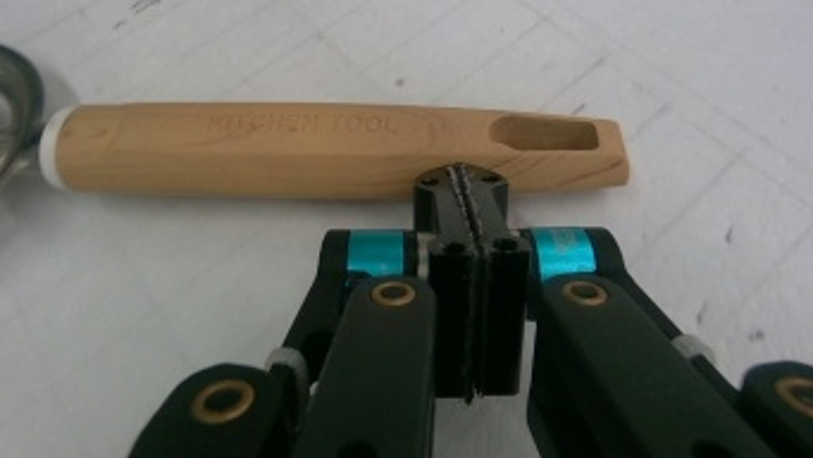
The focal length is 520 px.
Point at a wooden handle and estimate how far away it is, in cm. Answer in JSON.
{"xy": [246, 149], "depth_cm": 10.7}
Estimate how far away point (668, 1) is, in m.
0.138
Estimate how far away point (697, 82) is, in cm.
12.5
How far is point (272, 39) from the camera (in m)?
0.142
